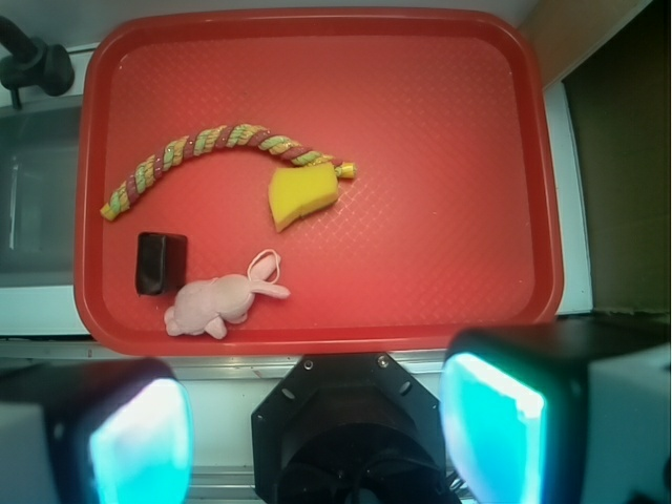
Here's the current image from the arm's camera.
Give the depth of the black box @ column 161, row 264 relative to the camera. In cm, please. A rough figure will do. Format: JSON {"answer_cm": 25}
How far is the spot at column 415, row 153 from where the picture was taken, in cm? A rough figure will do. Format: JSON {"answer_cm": 30}
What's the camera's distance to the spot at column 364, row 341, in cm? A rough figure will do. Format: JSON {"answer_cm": 27}
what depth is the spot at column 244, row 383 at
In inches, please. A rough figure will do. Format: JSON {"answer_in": 12}
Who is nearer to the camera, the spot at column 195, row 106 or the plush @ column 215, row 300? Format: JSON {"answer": "plush @ column 215, row 300"}
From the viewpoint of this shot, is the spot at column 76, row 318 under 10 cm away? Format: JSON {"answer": false}
